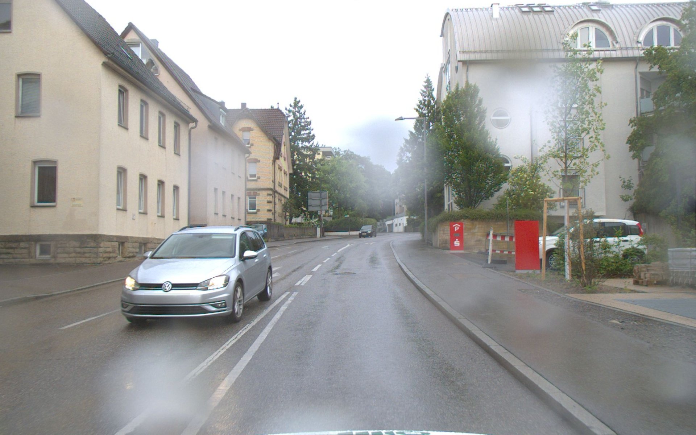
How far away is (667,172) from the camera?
29278mm

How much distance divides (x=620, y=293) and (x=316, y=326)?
20.2 feet

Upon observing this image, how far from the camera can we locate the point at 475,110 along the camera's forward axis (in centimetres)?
3557

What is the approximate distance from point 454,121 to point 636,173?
11.7 meters

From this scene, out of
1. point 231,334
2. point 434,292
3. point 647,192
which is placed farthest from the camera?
point 647,192

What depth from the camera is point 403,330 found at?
840cm

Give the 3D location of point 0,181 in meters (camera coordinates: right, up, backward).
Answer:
(-12.69, 1.12, -21.00)

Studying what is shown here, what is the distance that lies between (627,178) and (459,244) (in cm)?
1322

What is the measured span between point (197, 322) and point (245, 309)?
2.99 feet

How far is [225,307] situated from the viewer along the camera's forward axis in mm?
8919

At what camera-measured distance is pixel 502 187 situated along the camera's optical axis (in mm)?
35205

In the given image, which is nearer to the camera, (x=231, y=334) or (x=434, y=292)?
(x=231, y=334)

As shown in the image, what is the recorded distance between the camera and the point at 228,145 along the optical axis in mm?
39458

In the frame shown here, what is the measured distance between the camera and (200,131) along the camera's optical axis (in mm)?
34653

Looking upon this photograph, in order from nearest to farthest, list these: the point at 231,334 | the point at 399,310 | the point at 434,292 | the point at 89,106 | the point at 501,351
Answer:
the point at 501,351 < the point at 231,334 < the point at 399,310 < the point at 434,292 < the point at 89,106

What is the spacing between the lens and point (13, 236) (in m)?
20.9

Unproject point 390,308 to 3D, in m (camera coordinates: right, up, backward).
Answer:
(0.66, -1.63, -10.57)

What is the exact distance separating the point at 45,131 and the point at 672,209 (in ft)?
93.7

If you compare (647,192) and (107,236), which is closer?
(107,236)

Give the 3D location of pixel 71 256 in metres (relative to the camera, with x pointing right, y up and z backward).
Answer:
(-10.02, -1.43, -20.75)

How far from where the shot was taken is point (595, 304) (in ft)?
32.4

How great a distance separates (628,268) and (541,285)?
4927mm

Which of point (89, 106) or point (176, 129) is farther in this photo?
point (176, 129)
